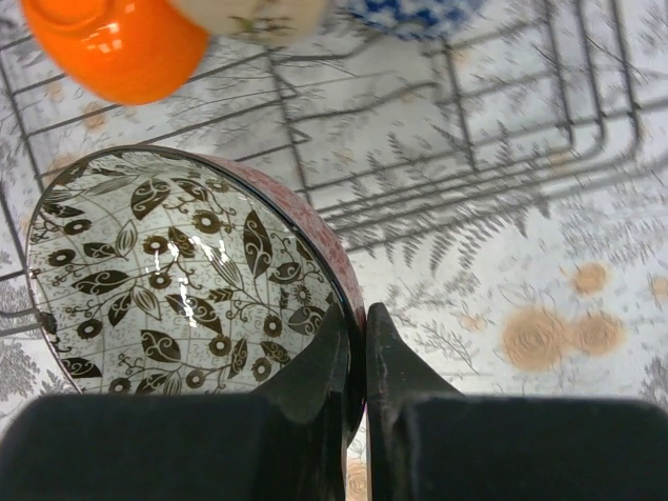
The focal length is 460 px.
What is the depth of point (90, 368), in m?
0.163
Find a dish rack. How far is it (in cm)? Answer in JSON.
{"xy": [426, 139], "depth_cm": 30.7}
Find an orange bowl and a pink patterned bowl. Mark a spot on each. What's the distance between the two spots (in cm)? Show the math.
Orange bowl: pixel (125, 46), depth ≈ 26.1 cm
Pink patterned bowl: pixel (190, 271), depth ≈ 18.1 cm
Difference across the image ≈ 14.5 cm
Depth difference = 26.1 - 18.1 = 8.0 cm
Distance = √(difference across the image² + depth difference²) = √(14.5² + 8.0²) = 16.6 cm
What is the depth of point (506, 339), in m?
0.320
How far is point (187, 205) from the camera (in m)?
0.165
